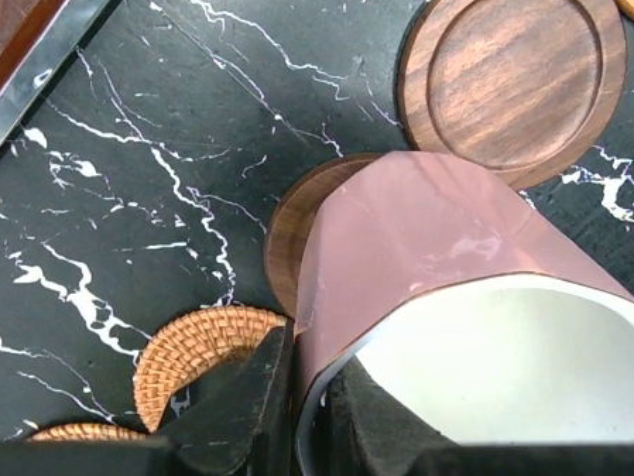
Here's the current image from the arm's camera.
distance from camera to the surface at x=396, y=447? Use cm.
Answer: 3.3 cm
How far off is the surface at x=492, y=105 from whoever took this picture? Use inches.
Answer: 8.7 in
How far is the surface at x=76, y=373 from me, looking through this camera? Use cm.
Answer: 26.3 cm
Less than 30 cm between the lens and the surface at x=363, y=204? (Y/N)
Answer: Y
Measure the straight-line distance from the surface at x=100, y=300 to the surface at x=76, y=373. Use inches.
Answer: 1.7 in
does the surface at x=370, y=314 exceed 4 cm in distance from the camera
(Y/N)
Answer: Y
